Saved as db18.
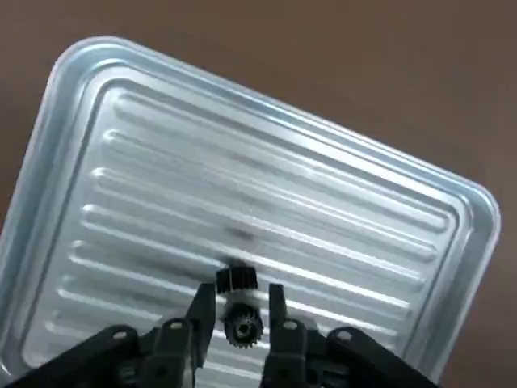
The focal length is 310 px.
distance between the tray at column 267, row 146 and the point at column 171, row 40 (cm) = 7.2
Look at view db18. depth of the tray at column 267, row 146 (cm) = 17.0
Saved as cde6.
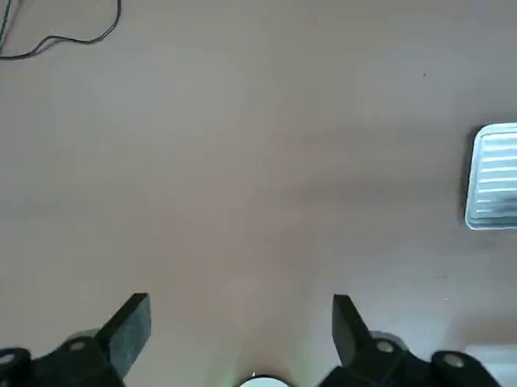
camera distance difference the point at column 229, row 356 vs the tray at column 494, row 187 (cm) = 11.9
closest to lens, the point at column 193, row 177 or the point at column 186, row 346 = point at column 193, row 177
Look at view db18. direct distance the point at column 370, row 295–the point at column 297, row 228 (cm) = 6.4
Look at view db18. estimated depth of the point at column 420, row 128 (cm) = 18.3
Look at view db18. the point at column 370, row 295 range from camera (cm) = 19.1
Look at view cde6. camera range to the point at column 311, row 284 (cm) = 64.7
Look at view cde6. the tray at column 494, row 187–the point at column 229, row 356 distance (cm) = 64.5
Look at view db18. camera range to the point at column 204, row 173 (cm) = 16.7
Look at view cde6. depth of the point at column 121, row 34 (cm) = 52.1
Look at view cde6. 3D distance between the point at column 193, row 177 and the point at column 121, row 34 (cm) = 26.9
